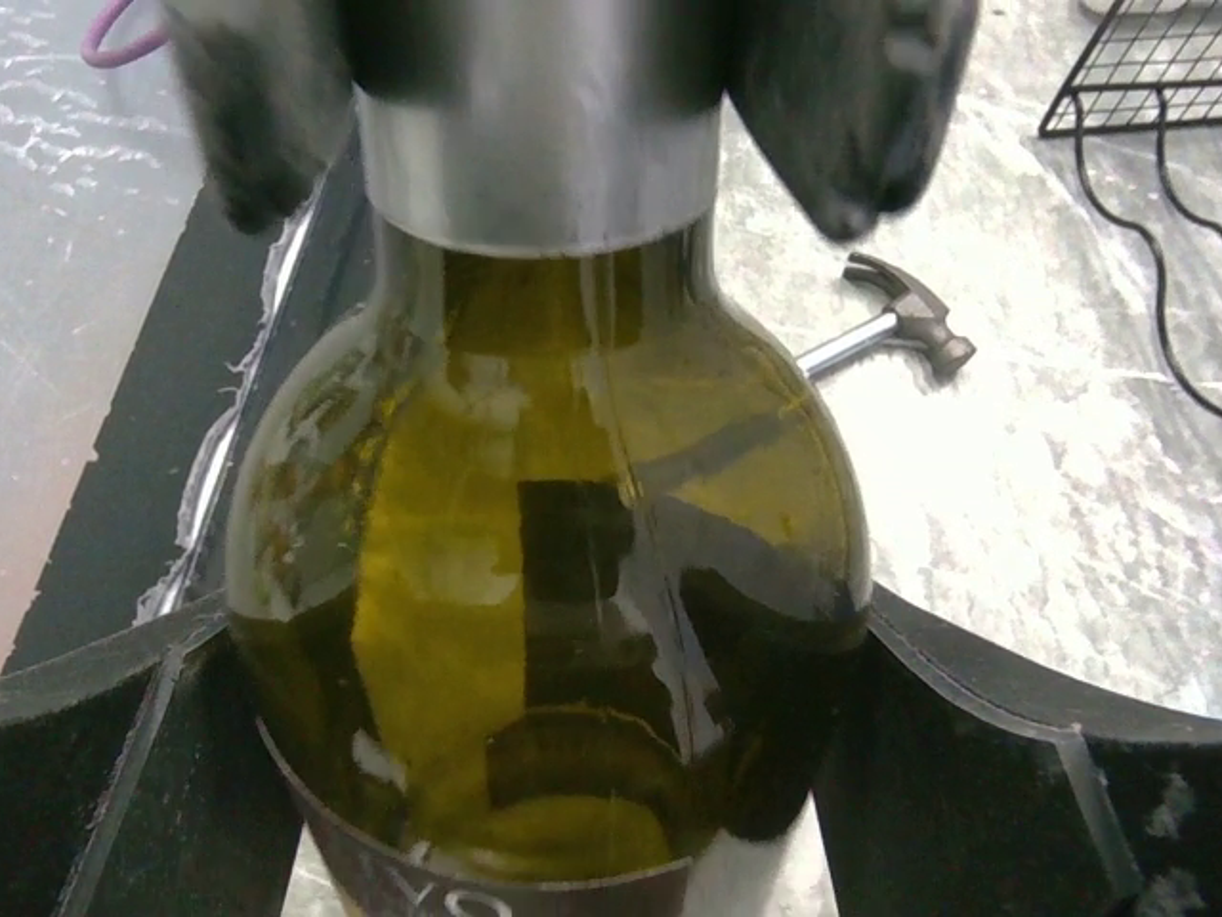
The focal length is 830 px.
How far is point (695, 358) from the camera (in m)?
0.079
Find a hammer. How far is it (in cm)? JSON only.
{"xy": [909, 325], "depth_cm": 34.5}
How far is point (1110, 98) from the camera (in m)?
0.414
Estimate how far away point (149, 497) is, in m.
0.322
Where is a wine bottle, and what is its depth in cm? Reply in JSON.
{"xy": [548, 583], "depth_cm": 7.5}
